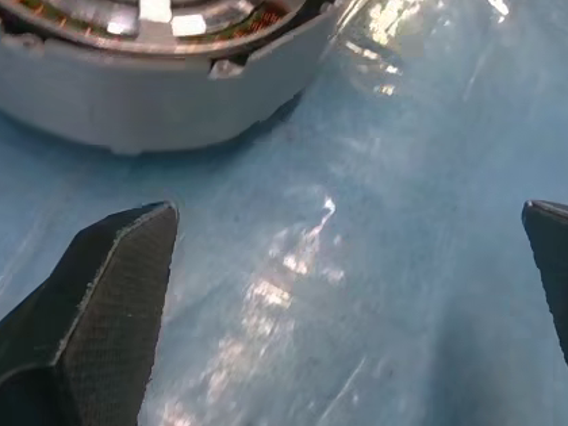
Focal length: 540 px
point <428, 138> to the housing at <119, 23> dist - 0.09 m
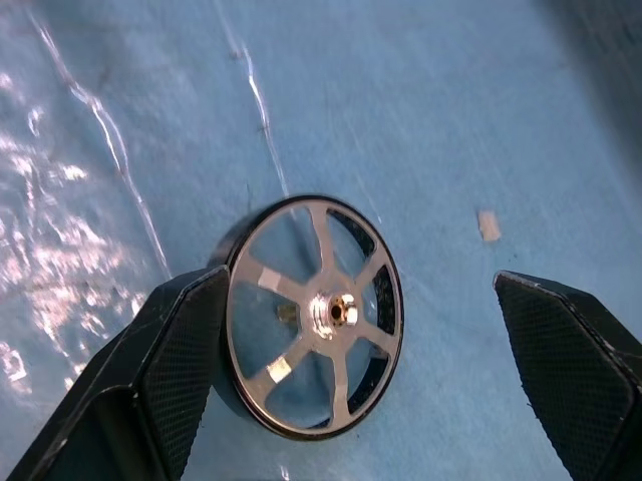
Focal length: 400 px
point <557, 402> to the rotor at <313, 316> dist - 0.09 m
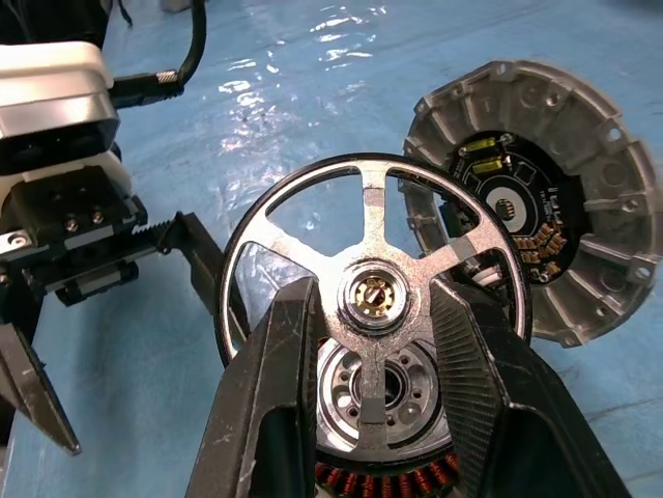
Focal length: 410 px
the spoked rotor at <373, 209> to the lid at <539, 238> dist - 0.06 m
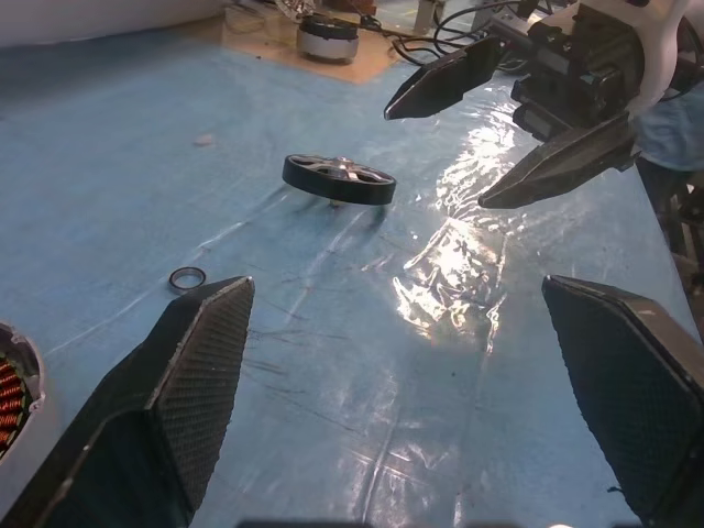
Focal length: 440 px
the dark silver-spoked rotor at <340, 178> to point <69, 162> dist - 0.21 m
